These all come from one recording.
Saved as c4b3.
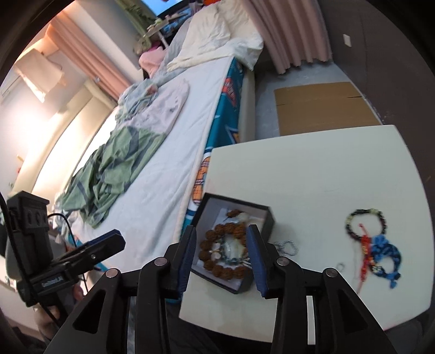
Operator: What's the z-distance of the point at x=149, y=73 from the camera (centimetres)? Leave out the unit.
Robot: 142.4
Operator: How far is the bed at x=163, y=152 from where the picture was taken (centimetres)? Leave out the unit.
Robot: 48.7
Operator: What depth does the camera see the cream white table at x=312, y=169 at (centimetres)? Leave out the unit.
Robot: 25.5
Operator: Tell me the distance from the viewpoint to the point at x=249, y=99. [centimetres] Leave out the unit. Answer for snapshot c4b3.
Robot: 83.1
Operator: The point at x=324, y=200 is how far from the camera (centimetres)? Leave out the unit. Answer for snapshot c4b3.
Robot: 22.2
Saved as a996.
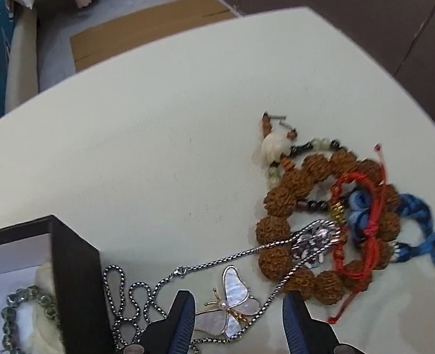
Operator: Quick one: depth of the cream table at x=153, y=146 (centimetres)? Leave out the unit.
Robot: 19.2
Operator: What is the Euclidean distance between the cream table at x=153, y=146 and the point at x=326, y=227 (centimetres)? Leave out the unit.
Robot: 12.6
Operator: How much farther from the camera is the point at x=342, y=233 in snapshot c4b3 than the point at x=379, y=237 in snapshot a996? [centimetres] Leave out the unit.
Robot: 4.9
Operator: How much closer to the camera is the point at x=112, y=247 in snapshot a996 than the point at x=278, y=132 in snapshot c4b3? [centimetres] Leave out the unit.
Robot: 76.1
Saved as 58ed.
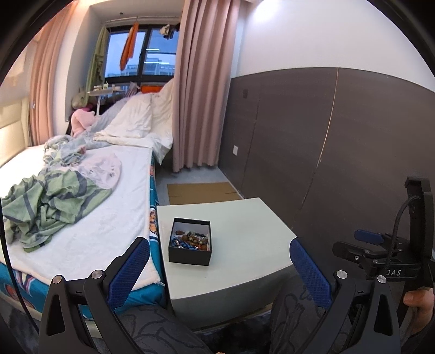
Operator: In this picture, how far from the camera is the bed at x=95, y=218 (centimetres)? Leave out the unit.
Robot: 45.2
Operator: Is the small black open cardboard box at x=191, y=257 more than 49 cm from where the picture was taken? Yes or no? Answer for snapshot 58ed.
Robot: no
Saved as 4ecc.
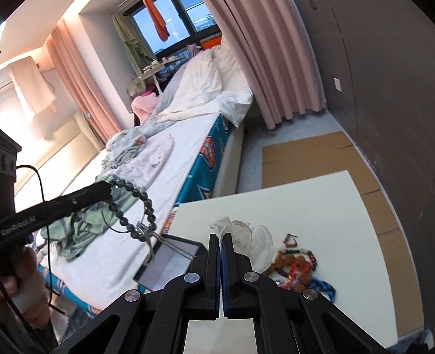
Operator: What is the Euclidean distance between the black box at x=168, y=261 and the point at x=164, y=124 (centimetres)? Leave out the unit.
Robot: 121.4
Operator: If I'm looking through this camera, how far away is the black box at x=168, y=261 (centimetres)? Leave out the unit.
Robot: 36.8
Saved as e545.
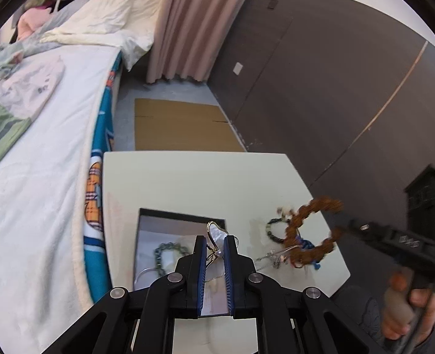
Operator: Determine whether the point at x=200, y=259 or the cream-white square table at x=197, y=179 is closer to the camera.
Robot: point at x=200, y=259
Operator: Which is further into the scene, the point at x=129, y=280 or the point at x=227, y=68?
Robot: point at x=227, y=68
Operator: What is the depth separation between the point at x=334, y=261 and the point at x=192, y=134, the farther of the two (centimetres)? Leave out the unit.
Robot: 82.2
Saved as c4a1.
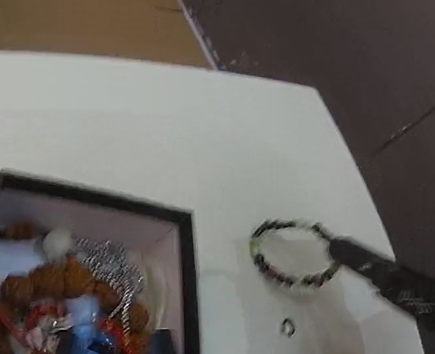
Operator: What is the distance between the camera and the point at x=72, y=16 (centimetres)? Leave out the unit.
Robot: 102.6
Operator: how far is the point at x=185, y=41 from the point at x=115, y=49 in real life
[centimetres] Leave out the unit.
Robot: 26.9
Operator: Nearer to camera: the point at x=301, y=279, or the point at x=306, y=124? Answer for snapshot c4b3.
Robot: point at x=301, y=279
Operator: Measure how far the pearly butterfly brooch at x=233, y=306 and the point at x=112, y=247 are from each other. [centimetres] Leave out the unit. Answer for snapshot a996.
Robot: 7.9
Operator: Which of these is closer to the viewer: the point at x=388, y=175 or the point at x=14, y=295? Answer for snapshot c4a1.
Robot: point at x=14, y=295
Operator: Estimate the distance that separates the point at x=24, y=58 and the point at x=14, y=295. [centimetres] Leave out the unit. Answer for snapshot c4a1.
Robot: 19.7
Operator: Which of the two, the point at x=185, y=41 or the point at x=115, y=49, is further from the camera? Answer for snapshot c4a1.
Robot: point at x=185, y=41
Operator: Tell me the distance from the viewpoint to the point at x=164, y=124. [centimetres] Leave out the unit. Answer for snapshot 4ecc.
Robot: 138.9
